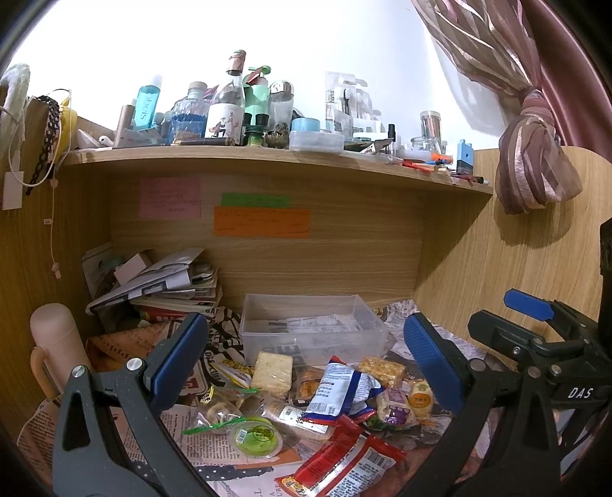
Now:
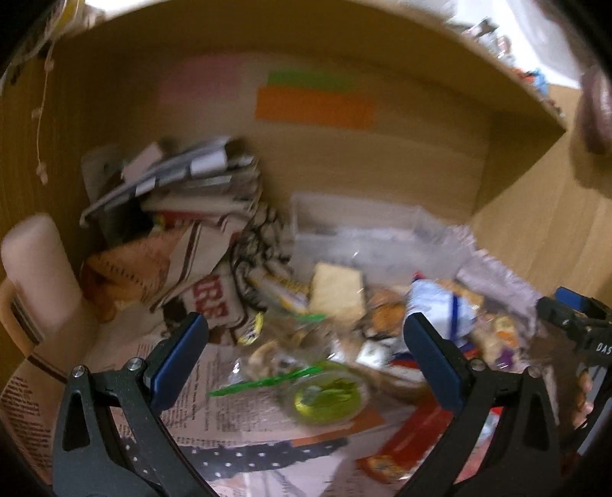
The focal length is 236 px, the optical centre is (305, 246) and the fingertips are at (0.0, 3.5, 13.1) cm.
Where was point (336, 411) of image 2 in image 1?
[260, 448]
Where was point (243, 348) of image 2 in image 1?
[203, 406]
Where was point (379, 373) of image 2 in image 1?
[293, 426]
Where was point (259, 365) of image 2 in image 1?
[212, 416]
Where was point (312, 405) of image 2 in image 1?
[244, 442]
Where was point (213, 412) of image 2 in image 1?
[185, 445]
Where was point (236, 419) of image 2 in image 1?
[199, 450]
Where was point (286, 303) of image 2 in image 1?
[235, 380]
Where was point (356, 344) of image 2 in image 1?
[279, 407]
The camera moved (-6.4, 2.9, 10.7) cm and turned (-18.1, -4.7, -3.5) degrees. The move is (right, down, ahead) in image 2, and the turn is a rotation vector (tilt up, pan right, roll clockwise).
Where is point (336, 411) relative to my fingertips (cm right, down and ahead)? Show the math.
Same point in image 1: (260, 448)
Lens distortion: too large to triangulate
Estimated depth ≈ 14.0 cm
Right of the camera ≈ 2.2 cm
Down from the camera ≈ 12.1 cm
From the fingertips = (right, down, depth) - fingertips = (2.2, 12.1, 14.0) - (0.0, 3.5, 13.1) = (2.2, 8.6, 0.9) cm
If I closed now, would that point be between the fingertips? no
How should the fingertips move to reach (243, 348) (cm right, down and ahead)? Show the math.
Same point in image 1: (203, 406)
Lens distortion: too large to triangulate
Estimated depth ≈ 16.6 cm
Right of the camera ≈ -4.8 cm
Down from the camera ≈ 7.9 cm
From the fingertips = (right, down, depth) - fingertips = (-4.8, 7.9, 16.6) - (0.0, 3.5, 13.1) = (-4.8, 4.4, 3.5) cm
If I closed now, would that point be between the fingertips? no
